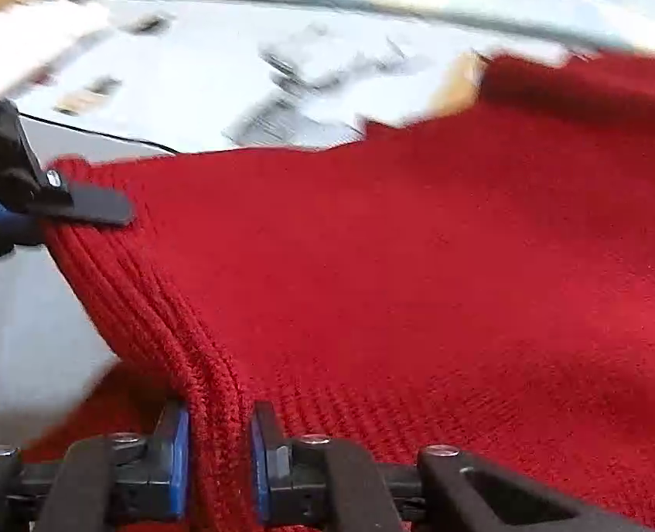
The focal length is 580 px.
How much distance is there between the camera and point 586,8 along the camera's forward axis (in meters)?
0.709

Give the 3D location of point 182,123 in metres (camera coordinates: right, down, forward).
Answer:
(-0.159, -0.160, 0.616)

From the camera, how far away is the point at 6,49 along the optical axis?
2.504 feet

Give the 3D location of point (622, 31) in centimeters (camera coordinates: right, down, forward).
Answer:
(40.6, -30.8, 65.8)

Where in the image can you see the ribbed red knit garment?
[497, 298]

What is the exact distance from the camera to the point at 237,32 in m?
0.772

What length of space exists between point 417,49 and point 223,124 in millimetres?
260

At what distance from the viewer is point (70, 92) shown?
0.724 metres

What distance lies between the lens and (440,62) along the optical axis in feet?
2.104

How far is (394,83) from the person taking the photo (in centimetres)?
61.9

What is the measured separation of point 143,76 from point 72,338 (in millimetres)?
434

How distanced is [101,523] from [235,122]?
1.873 feet

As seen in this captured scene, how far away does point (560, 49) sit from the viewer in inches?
24.94

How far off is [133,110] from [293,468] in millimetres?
640

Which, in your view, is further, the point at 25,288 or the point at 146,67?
the point at 146,67

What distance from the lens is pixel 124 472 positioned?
0.292ft

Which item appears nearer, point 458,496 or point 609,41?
point 458,496

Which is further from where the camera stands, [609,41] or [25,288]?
[609,41]
